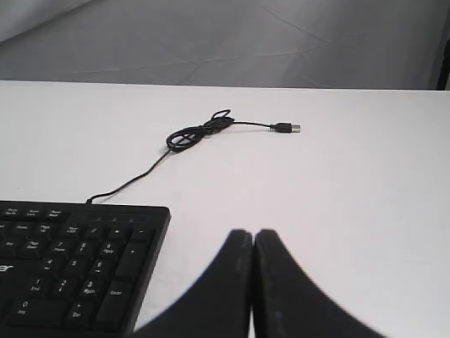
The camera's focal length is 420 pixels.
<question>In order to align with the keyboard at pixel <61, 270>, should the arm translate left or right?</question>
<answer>left</answer>
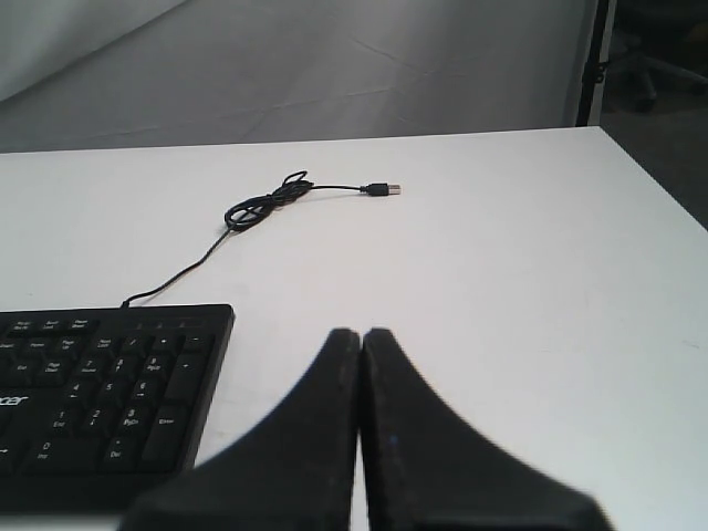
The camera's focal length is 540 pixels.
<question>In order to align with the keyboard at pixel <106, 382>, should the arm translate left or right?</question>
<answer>left</answer>
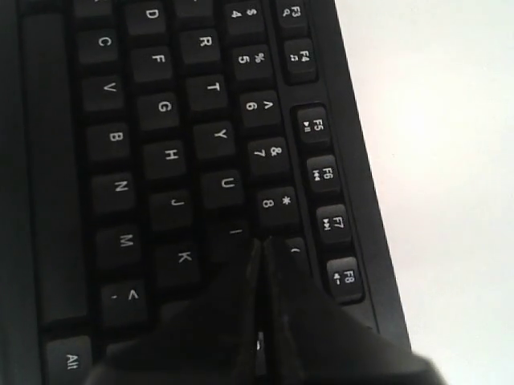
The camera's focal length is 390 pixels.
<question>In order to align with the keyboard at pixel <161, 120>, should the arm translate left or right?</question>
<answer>left</answer>
